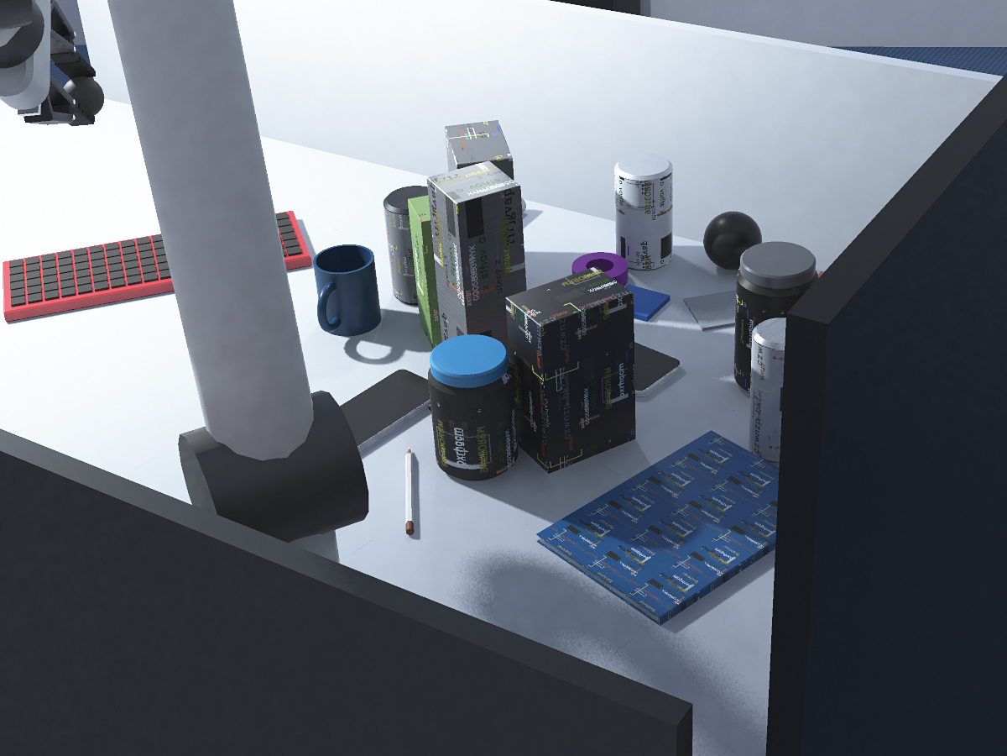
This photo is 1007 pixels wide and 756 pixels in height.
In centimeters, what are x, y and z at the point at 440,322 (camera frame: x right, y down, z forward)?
(-6.8, -5.9, 170.3)

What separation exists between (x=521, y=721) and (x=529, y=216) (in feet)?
3.55

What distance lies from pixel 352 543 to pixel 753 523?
36.4 centimetres

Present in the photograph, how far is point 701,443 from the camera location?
1.53m

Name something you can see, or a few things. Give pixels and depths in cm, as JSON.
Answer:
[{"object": "pencil", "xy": [409, 492], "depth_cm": 149.6}, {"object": "mug", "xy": [346, 290], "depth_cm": 172.1}]

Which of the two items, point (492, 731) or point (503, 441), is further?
point (503, 441)

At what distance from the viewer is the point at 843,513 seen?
79.3cm

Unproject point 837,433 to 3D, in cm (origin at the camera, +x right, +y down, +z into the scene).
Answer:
(15.8, 2.6, 74.9)

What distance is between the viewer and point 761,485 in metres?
1.47

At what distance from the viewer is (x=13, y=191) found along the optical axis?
2113 millimetres

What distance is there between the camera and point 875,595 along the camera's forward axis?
0.89m

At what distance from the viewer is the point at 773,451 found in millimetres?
1503

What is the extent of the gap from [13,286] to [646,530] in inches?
33.87

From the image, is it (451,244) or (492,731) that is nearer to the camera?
(492,731)

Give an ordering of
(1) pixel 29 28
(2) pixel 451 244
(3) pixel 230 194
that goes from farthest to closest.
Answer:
(2) pixel 451 244 → (1) pixel 29 28 → (3) pixel 230 194

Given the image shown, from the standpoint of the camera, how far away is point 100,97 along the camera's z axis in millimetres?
1514

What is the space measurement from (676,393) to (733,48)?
0.58 m

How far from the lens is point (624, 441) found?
155.2cm
